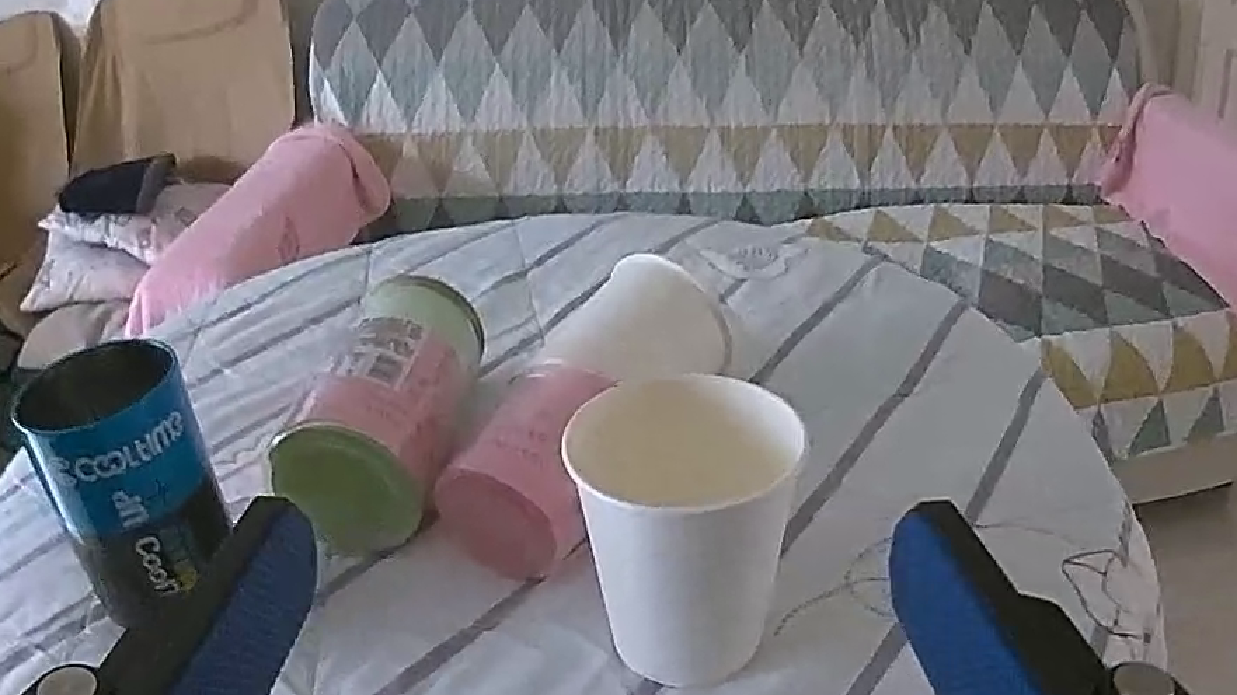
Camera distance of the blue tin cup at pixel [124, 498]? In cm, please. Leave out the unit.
24.6
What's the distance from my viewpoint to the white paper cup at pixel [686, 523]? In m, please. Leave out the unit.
0.222
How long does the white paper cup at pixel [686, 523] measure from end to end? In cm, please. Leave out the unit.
10.2
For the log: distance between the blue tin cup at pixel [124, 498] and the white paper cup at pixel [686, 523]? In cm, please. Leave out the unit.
18.0
